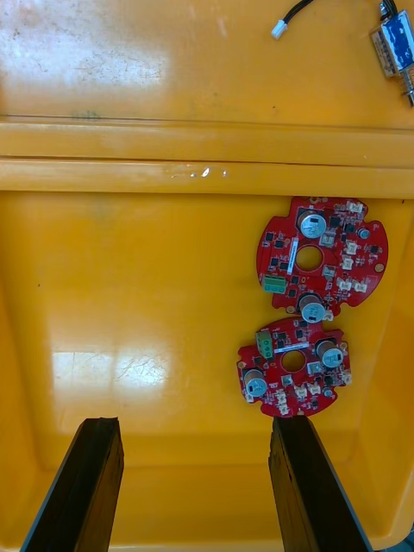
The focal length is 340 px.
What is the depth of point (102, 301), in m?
0.260
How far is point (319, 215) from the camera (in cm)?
23.2
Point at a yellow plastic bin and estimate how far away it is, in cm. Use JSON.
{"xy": [116, 261], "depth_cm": 24.9}
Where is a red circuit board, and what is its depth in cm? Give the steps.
Location: (284, 393)
Opposite edges: (238, 374), (348, 361)
Size in pixels = sqrt((348 - 238)^2 + (374 - 361)^2) = 111 px
True size ≈ 9.1 cm
Depth = focal length * true size / size in pixels = 340 * 9.1 / 111 = 27.9 cm
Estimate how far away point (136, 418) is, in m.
0.304
